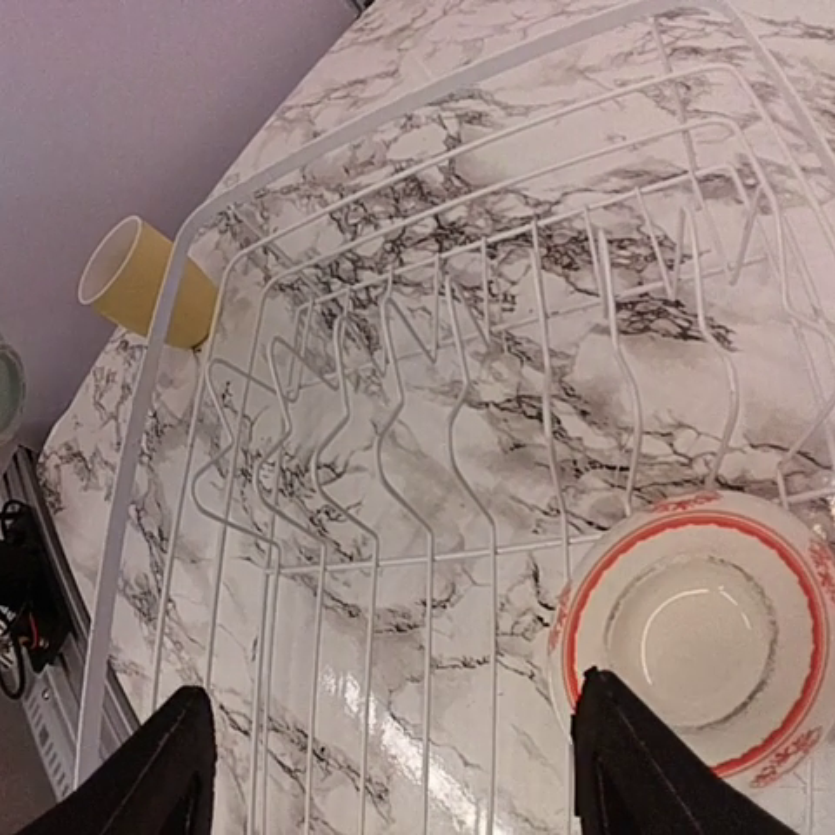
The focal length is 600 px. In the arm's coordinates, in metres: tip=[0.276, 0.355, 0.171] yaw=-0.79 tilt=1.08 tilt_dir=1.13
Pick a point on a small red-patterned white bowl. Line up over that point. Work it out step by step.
Small red-patterned white bowl: pixel (701, 627)
Where the gripper would land: (603, 707)
Error right in the picture ≈ 0.049 m
Error up in the picture ≈ 0.016 m
Picture right, in the arm's axes = (cos(yaw), sin(yaw)) = (cos(-0.79), sin(-0.79)) = (0.704, -0.710)
Picture up, in the arm's axes = (-sin(yaw), cos(yaw)) = (0.710, 0.704)
Move = error right · picture right + error up · picture up = 0.049 · (0.704, -0.710) + 0.016 · (0.710, 0.704) = (0.046, -0.024) m
Target = tip + move = (0.276, 0.355) + (0.046, -0.024) = (0.322, 0.331) m
Length of the move = √(0.046² + (-0.024)²) = 0.052 m
Lined up before the move (within 0.02 m)? 0.052 ≥ 0.02, so no
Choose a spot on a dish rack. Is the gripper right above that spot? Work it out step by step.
Dish rack: pixel (414, 435)
Where the gripper would land: (603, 707)
Error right in the picture ≈ -0.081 m
Error up in the picture ≈ 0.148 m
Picture right, in the arm's axes = (cos(yaw), sin(yaw)) = (cos(-0.79), sin(-0.79)) = (0.704, -0.710)
Picture up, in the arm's axes = (-sin(yaw), cos(yaw)) = (0.710, 0.704)
Move = error right · picture right + error up · picture up = -0.081 · (0.704, -0.710) + 0.148 · (0.710, 0.704) = (0.048, 0.162) m
Target = tip + move = (0.276, 0.355) + (0.048, 0.162) = (0.324, 0.517) m
Length of the move = √(0.048² + 0.162²) = 0.169 m
Lined up (within 0.02 m)? 0.169 ≥ 0.02, so no
